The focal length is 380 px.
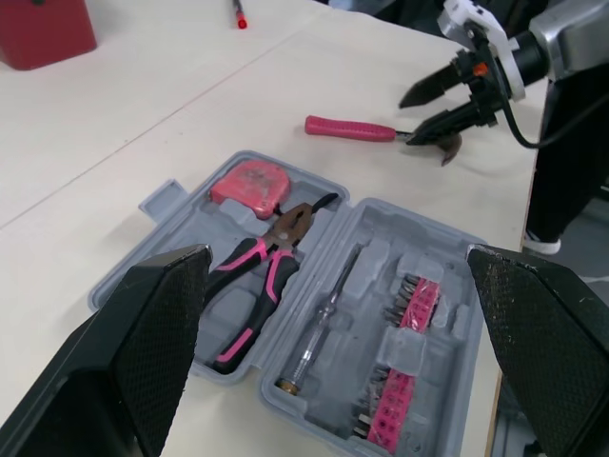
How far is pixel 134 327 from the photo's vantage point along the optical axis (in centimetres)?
6.1

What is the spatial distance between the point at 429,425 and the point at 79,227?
0.301 meters

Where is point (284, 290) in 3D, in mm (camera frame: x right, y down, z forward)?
(-15, 45, 274)

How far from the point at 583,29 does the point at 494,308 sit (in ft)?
1.203

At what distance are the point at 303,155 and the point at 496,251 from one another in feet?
1.058

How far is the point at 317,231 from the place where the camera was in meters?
0.312

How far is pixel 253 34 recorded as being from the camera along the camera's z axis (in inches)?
22.98

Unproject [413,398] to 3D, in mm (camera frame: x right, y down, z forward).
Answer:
(71, 110, 243)

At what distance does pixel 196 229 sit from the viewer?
0.308 m

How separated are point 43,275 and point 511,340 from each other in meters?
0.306

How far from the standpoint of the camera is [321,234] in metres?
0.311

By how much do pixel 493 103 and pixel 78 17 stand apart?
497 millimetres

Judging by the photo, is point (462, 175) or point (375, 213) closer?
point (375, 213)

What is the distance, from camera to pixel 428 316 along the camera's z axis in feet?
0.885

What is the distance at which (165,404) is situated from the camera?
0.234 feet

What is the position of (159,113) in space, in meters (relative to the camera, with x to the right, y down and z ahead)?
(-0.165, -0.131, 0.424)

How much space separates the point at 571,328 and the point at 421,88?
389 millimetres

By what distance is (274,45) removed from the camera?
0.568 m

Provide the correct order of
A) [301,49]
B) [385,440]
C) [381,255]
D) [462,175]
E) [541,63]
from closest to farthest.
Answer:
[385,440]
[381,255]
[541,63]
[462,175]
[301,49]

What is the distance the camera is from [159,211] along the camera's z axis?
30.0cm

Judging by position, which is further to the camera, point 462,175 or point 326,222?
point 462,175

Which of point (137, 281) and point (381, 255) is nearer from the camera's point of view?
point (137, 281)

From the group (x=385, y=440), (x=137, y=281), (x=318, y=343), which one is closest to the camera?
(x=137, y=281)
